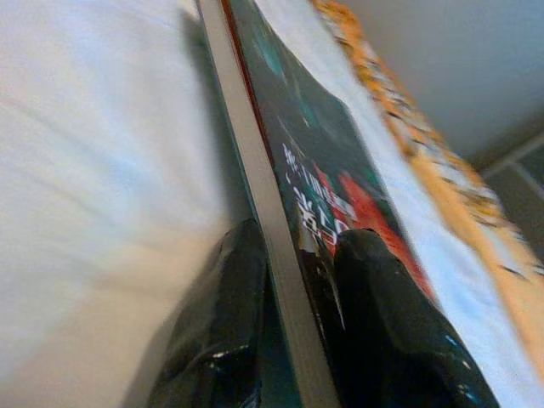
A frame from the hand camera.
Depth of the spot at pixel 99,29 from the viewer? 12.8 centimetres
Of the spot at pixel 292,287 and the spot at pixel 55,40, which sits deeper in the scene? the spot at pixel 55,40
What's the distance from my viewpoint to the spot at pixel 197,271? 9.4 centimetres
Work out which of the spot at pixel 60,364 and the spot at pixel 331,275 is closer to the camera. the spot at pixel 60,364
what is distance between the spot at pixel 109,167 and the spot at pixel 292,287 6.0 centimetres
